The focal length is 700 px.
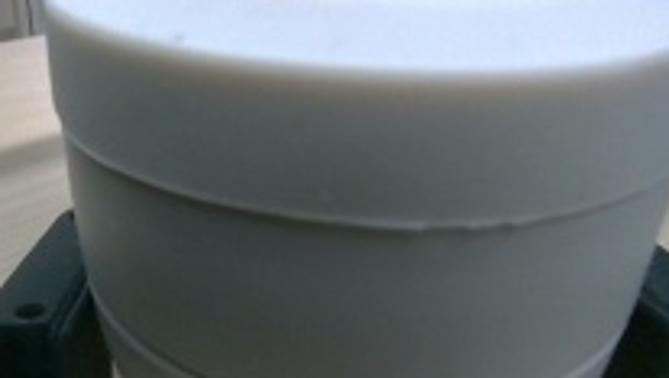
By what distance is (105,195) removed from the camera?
55 mm

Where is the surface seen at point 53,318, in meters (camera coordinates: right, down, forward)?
(-0.028, 0.013, 0.066)

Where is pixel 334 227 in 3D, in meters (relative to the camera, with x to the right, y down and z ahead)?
(0.000, 0.003, 0.047)

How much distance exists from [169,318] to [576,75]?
1.37 inches

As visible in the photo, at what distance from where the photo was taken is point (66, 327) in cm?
6.7

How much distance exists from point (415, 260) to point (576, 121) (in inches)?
0.55

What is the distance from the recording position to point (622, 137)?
0.050 metres

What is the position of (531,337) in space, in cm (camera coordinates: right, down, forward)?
(1.5, 1.2, 5.6)

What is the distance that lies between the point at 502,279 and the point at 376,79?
0.018 meters

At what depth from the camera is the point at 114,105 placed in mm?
49

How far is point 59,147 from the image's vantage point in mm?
362

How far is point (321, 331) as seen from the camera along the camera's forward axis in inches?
2.01

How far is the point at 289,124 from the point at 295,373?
0.067 feet

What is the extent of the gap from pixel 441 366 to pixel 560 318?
1.1cm

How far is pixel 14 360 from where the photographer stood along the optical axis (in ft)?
0.218

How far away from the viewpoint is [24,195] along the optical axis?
31.5 cm

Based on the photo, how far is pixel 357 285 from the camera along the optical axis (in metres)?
0.049
